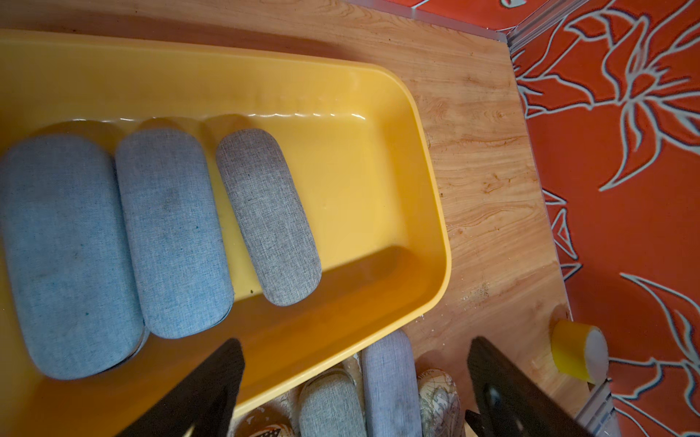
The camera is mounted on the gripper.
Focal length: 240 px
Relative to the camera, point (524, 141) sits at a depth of 51.0 cm.
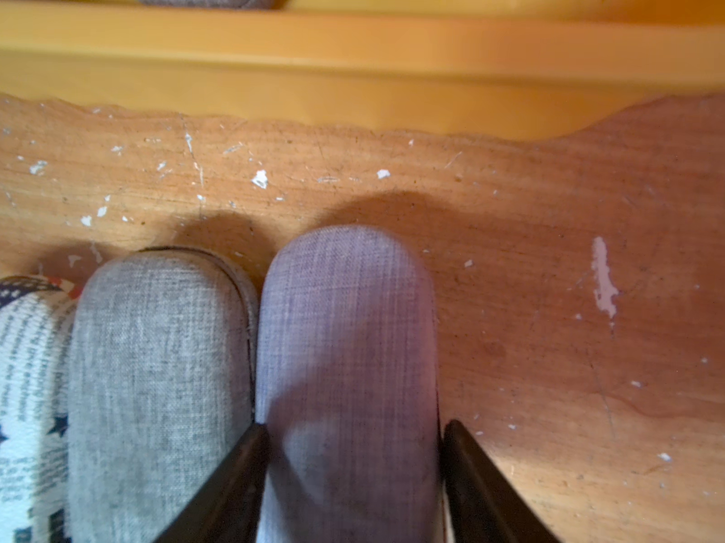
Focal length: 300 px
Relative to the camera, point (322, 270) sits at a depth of 9.1 cm.
